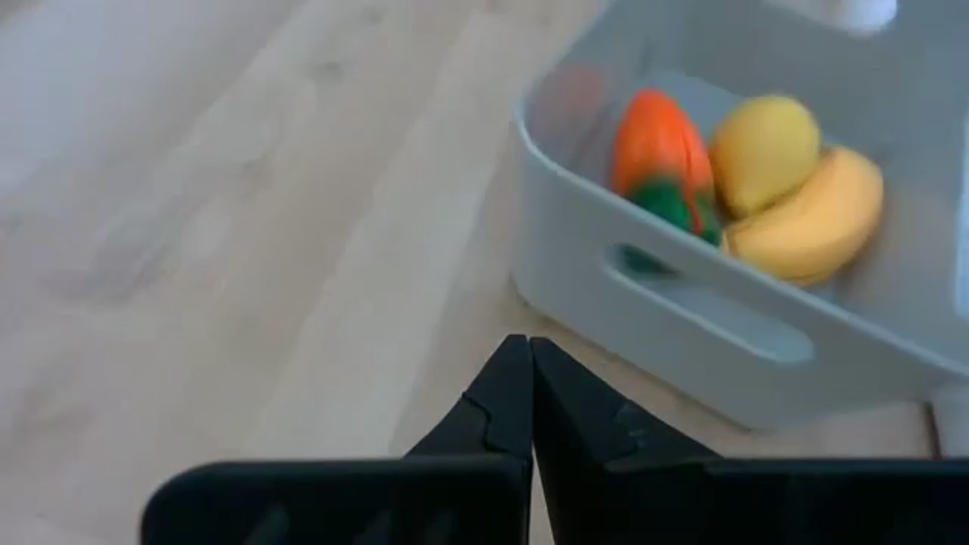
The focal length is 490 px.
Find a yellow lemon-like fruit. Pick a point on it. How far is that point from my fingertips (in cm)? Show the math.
Where the fingertips would meet: pixel (534, 363), depth ≈ 11.0 cm
Yellow lemon-like fruit: pixel (765, 149), depth ≈ 20.0 cm
Ahead = object depth − fingertip depth = 20.0 − 11.0 = 9.0 cm
Right of the fingertips ≈ 10.3 cm
Down from the fingertips ≈ -7.2 cm
Distance = √(ahead² + right² + down²) = √(9.0² + 10.3² + (-7.2)²) = 15.5 cm
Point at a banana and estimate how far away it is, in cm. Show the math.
Position in the image: (798, 239)
Edges: (790, 195), (842, 264)
Size in pixels = √((842 − 790)² + (264 − 195)²) = 86 px
Actual size ≈ 3.4 cm
Distance from the camera = focal length × actual size / size in pixels = 490 × 3.4 / 86 = 19.4 cm
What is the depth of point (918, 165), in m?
0.190
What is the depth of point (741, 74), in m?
0.263
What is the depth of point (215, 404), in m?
0.163
